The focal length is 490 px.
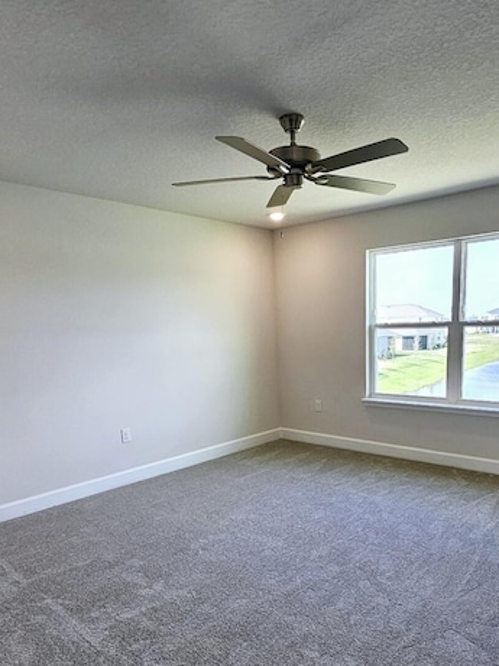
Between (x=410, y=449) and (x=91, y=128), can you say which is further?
(x=410, y=449)

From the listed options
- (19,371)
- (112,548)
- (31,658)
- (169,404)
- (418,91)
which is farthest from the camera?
(169,404)

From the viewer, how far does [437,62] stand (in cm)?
239

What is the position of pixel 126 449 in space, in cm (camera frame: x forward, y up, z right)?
(460, -115, -114)

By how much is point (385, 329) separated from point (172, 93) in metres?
3.17

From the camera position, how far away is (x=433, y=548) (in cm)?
278

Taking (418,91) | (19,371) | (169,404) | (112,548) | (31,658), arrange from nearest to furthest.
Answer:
(31,658) < (418,91) < (112,548) < (19,371) < (169,404)

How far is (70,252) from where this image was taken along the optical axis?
4396mm

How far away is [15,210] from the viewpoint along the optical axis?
13.6 ft

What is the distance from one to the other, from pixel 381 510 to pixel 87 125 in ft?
10.1

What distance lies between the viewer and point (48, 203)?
4.31m

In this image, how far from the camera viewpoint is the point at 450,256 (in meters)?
4.55

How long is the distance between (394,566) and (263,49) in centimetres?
265

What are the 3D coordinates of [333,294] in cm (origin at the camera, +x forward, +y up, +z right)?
(538, 34, 93)

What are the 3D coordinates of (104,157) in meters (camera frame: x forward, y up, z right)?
(3.55, 1.05, -0.90)

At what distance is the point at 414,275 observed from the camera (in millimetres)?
4838

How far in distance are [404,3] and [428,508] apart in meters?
2.98

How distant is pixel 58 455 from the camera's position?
4.18 metres

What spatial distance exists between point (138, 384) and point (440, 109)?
328 cm

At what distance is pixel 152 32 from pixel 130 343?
2.90 metres

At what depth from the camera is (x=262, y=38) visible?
2.22 meters

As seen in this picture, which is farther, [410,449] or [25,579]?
[410,449]
